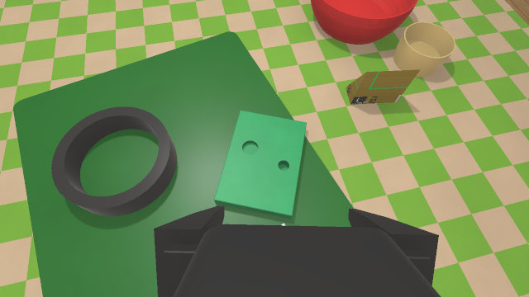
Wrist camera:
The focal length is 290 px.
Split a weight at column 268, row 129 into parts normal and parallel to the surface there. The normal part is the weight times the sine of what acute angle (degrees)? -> 90
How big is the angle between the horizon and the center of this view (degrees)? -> 63
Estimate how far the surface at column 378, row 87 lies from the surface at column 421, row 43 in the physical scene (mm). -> 114
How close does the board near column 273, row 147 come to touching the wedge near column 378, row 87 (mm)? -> 59
